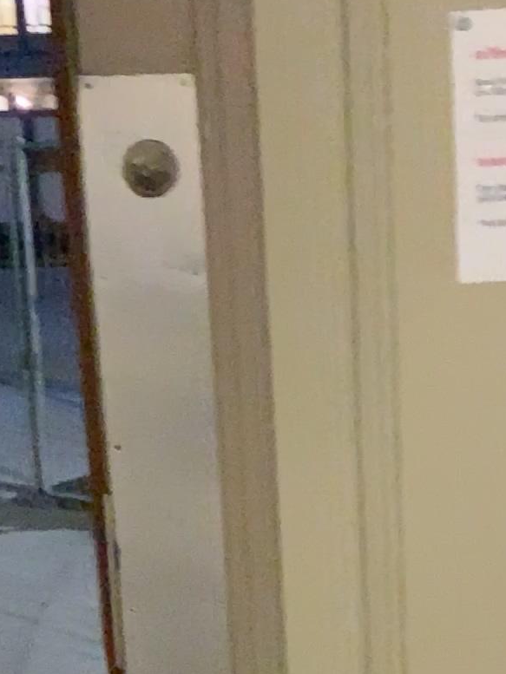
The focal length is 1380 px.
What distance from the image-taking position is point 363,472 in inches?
64.3

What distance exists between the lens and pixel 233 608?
5.41ft

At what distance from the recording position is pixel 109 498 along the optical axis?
1.66m

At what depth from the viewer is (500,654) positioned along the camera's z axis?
166 centimetres

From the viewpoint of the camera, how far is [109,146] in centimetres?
159

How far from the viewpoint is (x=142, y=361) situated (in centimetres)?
162

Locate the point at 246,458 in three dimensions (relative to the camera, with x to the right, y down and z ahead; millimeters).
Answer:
(-8, 144, 1630)

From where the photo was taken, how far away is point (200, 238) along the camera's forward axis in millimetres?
1595

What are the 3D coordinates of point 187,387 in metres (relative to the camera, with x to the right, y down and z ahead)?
(-0.08, 0.06, 1.62)

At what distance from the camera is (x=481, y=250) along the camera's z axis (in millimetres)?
1602

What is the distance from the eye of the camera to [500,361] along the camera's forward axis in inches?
63.6
